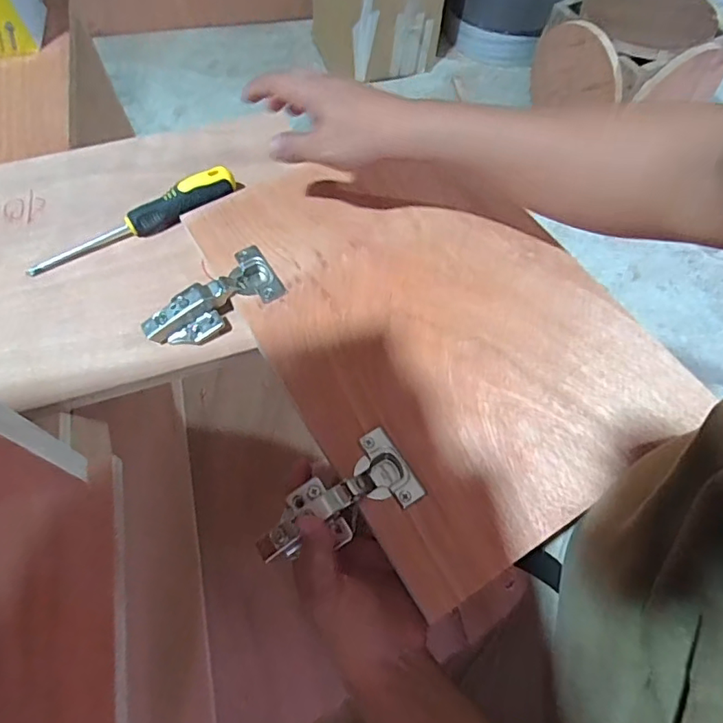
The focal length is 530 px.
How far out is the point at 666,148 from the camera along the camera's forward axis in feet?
1.245

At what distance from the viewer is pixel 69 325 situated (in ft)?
1.547

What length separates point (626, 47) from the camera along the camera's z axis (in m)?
1.078

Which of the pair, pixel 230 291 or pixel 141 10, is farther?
pixel 141 10

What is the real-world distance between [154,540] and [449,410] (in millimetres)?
426

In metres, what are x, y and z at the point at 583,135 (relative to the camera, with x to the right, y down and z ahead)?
(0.170, -0.173, 0.408)

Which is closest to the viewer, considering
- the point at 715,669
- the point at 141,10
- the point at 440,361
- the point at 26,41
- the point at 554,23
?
the point at 715,669

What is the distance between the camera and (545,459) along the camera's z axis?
399 mm

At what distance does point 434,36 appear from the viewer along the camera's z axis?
136.6 centimetres

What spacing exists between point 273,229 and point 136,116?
3.650 ft

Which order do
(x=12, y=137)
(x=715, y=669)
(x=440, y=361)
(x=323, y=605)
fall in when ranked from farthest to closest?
(x=12, y=137) > (x=440, y=361) > (x=323, y=605) > (x=715, y=669)

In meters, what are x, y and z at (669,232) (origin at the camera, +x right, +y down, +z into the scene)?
(0.233, -0.098, 0.405)

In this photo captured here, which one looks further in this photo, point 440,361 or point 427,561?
point 440,361

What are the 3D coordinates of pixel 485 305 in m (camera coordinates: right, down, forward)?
(0.108, -0.049, 0.465)

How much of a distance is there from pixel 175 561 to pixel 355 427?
403 millimetres

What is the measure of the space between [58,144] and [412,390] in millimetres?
495

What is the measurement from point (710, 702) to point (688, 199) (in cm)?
31.5

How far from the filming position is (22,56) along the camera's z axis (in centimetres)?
68.7

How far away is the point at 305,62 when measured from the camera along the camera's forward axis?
1.436 metres

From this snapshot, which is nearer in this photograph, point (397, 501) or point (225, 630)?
point (397, 501)

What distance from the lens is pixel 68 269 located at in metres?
0.498

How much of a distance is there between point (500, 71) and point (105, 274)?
1.376 meters

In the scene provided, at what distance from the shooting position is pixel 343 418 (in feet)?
1.360
